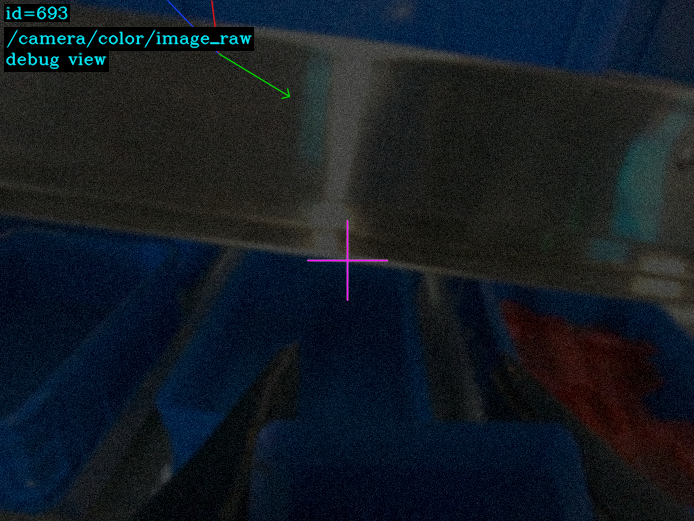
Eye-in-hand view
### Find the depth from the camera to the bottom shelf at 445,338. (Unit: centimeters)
I'd estimate 84.6 cm.

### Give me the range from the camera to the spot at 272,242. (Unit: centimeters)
I'd say 22.4 cm.

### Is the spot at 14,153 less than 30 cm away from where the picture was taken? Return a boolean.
true

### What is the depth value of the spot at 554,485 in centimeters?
Somewhere near 6.5 cm.

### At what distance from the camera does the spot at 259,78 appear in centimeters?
About 17.6 cm.

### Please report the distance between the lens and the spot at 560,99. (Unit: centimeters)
Depth: 17.5 cm.

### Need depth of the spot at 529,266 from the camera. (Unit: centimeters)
Its depth is about 22.9 cm.

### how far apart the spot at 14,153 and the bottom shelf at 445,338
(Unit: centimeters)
roughly 74.8 cm

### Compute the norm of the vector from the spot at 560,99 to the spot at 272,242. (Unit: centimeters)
That's roughly 14.5 cm.

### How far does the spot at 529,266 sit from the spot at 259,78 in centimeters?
That's roughly 16.0 cm.

